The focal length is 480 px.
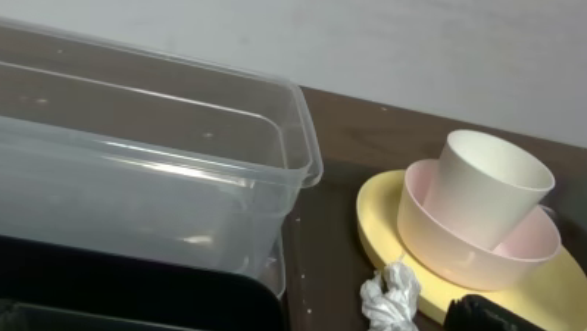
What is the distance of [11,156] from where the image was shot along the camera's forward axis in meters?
0.23

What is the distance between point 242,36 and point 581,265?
1.382 feet

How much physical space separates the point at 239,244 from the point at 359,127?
1.033 feet

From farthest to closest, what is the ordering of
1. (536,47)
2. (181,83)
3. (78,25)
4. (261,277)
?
(536,47) > (78,25) > (181,83) > (261,277)

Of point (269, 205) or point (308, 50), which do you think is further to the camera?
point (308, 50)

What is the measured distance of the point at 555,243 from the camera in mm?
366

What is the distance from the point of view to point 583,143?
0.71m

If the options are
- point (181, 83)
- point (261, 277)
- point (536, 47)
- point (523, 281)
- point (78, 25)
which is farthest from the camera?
point (536, 47)

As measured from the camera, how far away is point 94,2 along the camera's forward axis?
0.54 m

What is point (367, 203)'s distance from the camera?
413 mm

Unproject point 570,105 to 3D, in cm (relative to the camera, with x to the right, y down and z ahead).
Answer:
(36.1, -8.0, 67.4)

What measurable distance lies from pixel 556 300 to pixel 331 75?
0.35 metres

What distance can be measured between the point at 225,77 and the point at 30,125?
159mm

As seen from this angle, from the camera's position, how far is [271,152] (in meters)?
0.36

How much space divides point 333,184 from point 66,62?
0.25 metres

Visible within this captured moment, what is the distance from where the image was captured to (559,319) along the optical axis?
1.200 feet

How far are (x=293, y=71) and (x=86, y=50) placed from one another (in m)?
0.32

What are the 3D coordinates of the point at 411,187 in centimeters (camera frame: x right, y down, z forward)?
(9.2, 1.7, 39.4)

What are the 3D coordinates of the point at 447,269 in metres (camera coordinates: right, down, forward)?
(0.110, 0.075, 0.363)

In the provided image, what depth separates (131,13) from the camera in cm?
55.5

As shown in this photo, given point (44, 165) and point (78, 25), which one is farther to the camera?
point (78, 25)

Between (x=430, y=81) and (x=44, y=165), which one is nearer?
(x=44, y=165)

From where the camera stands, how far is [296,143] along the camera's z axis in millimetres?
306
